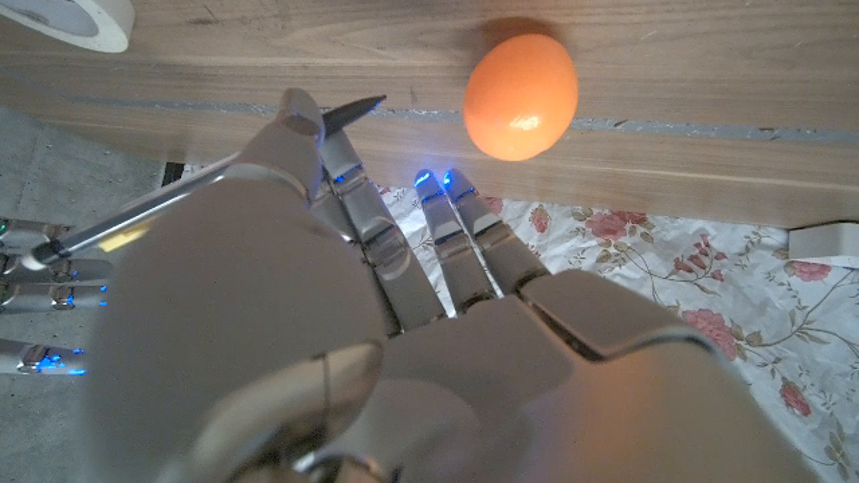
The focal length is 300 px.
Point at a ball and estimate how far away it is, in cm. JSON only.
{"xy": [521, 95], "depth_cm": 18.5}
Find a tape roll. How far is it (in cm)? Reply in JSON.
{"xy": [67, 20], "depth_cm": 24.5}
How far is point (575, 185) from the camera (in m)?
0.441
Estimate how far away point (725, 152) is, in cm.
29.6
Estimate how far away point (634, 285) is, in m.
0.474
